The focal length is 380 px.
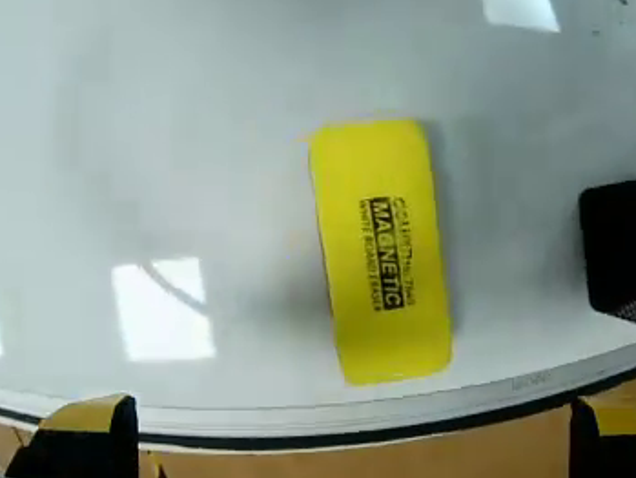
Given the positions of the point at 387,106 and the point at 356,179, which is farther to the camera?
the point at 387,106

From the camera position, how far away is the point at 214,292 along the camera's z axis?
0.592ft

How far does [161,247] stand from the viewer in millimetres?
180

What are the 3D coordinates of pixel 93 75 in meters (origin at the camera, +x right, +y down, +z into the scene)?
(-0.130, -0.091, 0.178)

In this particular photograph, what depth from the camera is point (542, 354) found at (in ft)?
0.59

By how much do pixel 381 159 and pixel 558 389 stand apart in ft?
0.55

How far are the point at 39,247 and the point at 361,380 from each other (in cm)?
19.1

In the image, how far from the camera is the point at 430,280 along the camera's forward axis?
6.01 inches

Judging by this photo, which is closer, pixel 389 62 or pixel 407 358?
pixel 407 358

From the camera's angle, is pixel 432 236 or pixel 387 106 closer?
pixel 432 236

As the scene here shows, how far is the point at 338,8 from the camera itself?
0.579 ft

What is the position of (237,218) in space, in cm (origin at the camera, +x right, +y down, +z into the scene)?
(-3.8, -1.0, 17.9)

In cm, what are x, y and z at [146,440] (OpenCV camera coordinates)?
(-10.4, 11.8, 19.0)

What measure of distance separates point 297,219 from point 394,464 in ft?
3.56

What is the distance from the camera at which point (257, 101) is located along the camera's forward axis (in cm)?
17.8

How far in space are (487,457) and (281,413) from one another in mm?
1142

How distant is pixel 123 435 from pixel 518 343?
18.6 cm

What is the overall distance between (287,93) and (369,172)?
0.06 metres

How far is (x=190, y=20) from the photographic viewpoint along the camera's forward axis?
6.97 inches

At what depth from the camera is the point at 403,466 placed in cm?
99.2

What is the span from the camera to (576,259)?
0.18 m
